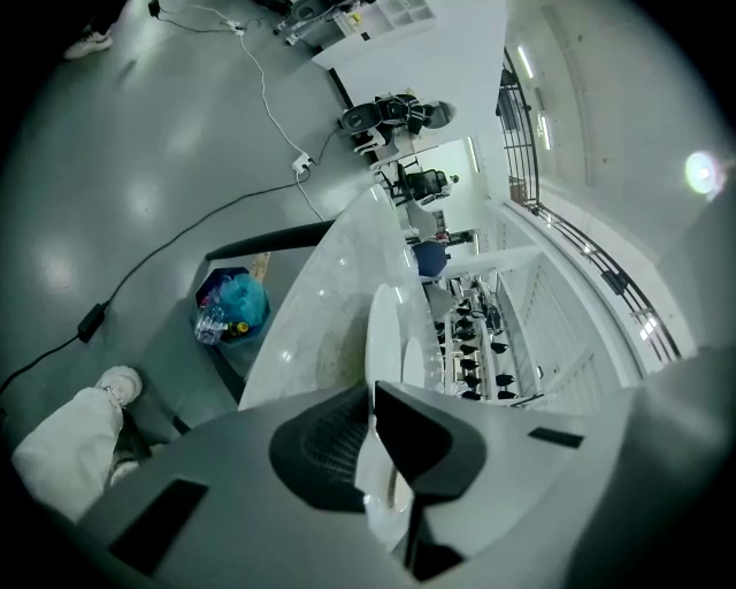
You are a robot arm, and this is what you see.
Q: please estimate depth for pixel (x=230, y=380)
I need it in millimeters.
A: about 269 mm
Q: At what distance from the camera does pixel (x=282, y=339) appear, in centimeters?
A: about 9.2 cm
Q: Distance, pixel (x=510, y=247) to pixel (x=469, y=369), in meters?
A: about 3.474 m
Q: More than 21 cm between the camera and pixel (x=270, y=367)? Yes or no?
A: no
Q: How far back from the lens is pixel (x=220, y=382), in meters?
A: about 0.497 m
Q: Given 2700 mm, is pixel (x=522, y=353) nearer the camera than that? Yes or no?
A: yes
